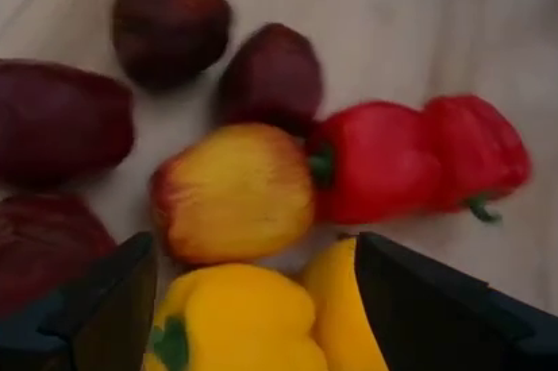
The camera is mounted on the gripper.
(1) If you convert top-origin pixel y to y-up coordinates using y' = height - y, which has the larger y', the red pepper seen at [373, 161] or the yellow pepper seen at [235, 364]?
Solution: the red pepper
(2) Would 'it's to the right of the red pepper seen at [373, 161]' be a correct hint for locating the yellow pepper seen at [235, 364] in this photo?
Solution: no
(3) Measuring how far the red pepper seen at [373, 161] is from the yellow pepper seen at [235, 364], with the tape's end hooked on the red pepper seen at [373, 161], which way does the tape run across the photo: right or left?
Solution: left
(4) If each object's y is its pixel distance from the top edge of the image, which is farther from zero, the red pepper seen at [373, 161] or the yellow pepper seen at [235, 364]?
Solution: the yellow pepper
